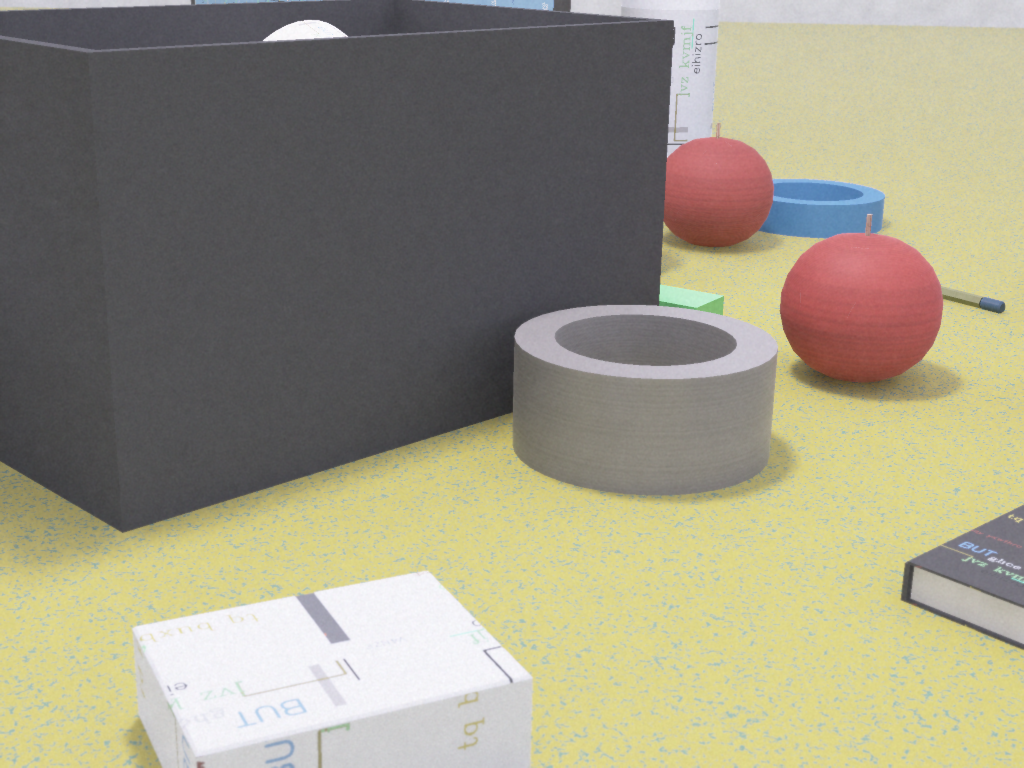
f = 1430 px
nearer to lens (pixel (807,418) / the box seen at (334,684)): box seen at (334,684)
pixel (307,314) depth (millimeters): 552
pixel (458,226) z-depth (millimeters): 598
